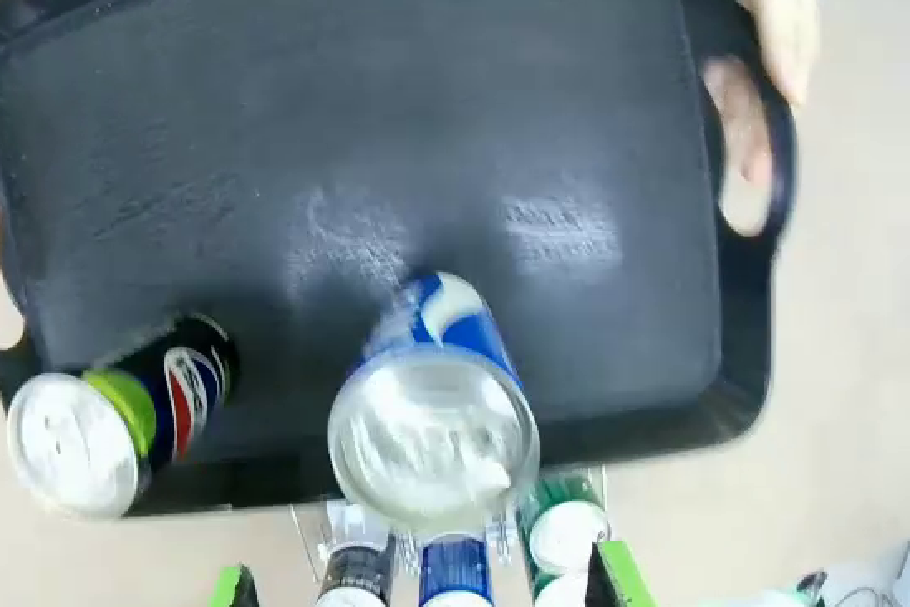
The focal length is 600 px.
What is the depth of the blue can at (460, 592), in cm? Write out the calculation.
Physical size ≈ 4.7 cm
Endpoints: (420, 592), (491, 592)
Size in pixels = 491 − 420 = 71 px
Distance = focal length × physical size ÷ size in pixels = 600 × 4.7 ÷ 71 = 39.7 cm
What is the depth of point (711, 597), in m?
0.509
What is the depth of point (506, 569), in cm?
51.6
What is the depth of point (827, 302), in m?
0.413
